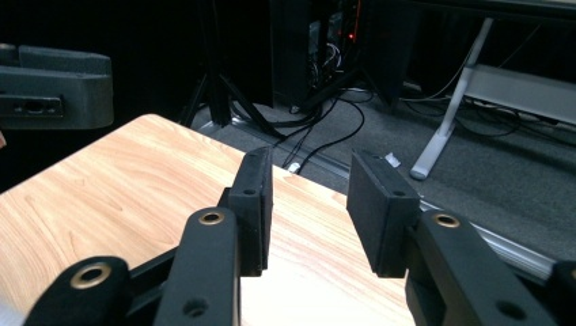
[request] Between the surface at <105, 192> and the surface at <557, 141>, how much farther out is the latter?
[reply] 41.3 in.
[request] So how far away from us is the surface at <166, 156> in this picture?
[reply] 18.6 in.
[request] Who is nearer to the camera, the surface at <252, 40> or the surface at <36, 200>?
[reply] The surface at <36, 200>.
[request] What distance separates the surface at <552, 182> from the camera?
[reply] 49.6 in.
